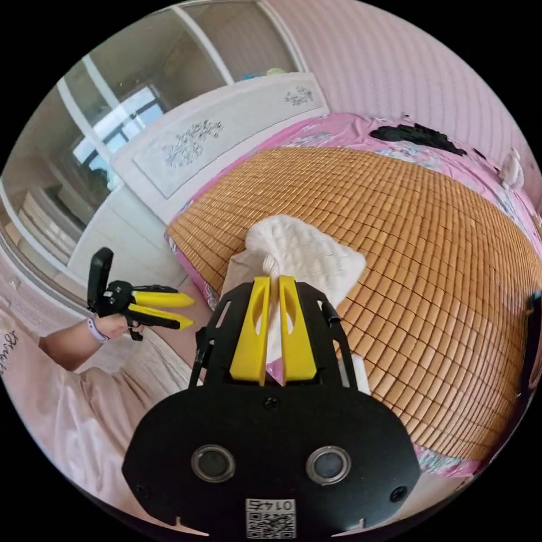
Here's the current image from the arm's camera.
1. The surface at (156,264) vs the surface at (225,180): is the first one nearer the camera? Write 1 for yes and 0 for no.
0
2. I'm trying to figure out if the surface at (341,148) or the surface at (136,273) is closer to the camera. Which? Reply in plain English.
The surface at (341,148) sits closer.
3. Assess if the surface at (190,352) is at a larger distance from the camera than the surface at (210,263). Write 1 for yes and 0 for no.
0
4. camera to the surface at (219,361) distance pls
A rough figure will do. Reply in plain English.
Roughly 61 mm from the viewpoint.
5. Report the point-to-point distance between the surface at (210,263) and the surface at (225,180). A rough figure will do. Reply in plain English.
Close to 672 mm.
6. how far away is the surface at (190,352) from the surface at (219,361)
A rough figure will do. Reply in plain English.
roughly 416 mm
